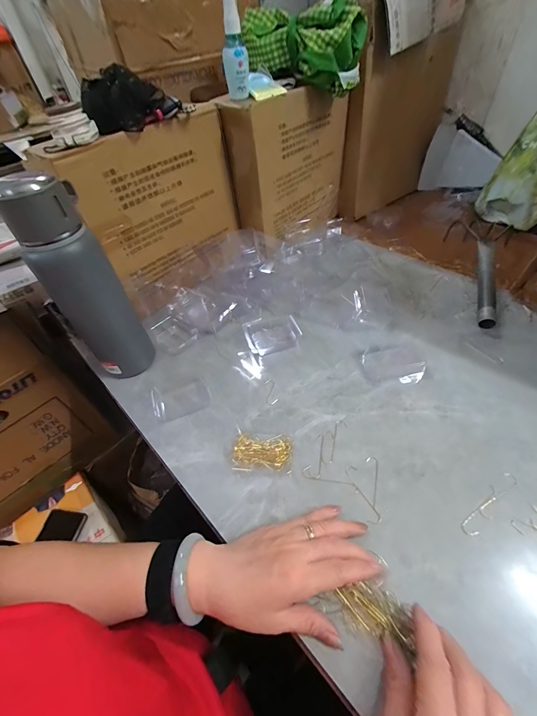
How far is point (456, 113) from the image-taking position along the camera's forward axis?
777mm

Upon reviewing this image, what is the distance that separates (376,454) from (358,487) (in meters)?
0.048

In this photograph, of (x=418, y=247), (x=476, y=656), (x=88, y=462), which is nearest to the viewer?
(x=476, y=656)

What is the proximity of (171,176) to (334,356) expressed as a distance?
0.401 meters

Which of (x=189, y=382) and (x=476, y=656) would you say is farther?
(x=189, y=382)

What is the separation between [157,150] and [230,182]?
0.155 m

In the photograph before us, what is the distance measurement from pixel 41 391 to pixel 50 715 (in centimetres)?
53.6

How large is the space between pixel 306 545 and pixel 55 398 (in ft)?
1.896

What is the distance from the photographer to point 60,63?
5.805 feet

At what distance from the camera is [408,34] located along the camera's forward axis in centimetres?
56.2

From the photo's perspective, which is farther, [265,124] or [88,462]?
[88,462]

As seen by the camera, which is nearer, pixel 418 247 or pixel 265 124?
pixel 265 124

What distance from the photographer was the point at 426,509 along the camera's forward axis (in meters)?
0.323

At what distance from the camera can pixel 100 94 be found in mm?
425

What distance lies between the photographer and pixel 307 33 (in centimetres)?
49.6

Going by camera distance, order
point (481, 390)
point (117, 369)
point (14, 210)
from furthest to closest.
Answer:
1. point (117, 369)
2. point (481, 390)
3. point (14, 210)

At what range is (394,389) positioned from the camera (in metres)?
0.425

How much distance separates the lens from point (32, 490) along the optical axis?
0.680 metres

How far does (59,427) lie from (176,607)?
0.553 m

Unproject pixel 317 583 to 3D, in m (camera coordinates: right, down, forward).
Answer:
(0.040, 0.184, 0.250)

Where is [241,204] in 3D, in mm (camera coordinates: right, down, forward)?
(-55, -307, 611)

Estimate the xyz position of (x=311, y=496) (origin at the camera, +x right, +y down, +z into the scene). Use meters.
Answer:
(0.048, 0.155, 0.341)

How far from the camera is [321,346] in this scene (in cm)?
49.6
